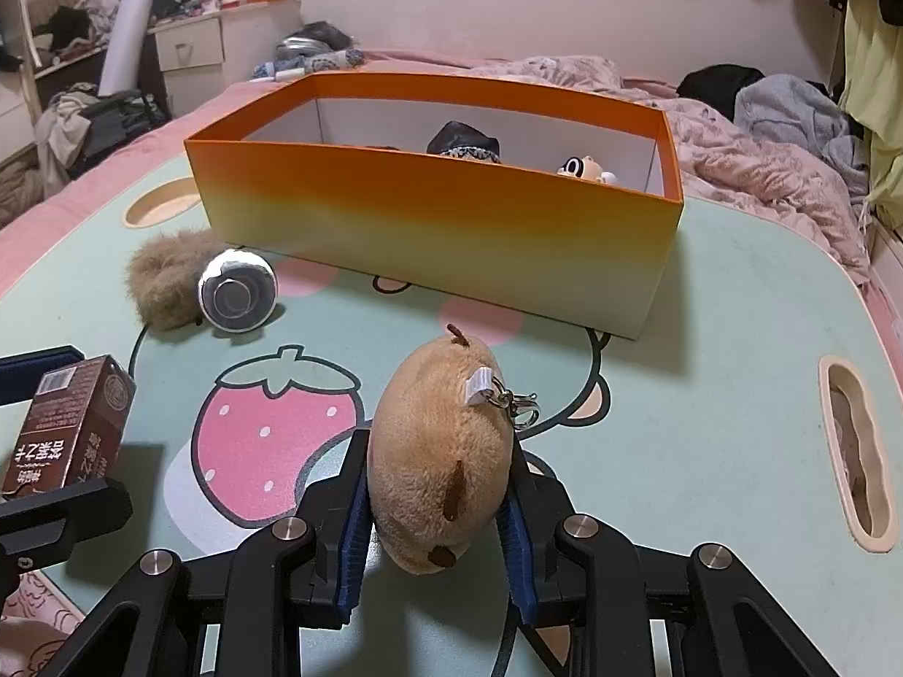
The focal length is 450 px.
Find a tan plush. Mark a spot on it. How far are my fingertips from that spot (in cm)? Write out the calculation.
Where the fingertips would meet: pixel (436, 449), depth ≈ 12.9 cm
Tan plush: pixel (439, 454), depth ≈ 8.3 cm
Ahead = object depth - fingertip depth = 8.3 - 12.9 = -4.6 cm
Right of the fingertips ≈ 0.0 cm
Down from the fingertips ≈ -1.2 cm
Straight-line distance = √(ahead² + right² + down²) = √((-4.6)² + 0.0² + (-1.2)²) = 4.8 cm
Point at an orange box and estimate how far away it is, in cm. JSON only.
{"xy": [322, 171], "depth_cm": 18.2}
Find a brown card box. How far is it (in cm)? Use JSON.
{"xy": [70, 435], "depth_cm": 10.1}
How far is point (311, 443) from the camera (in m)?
0.152
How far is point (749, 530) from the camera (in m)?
0.115
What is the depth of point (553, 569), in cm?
6.8
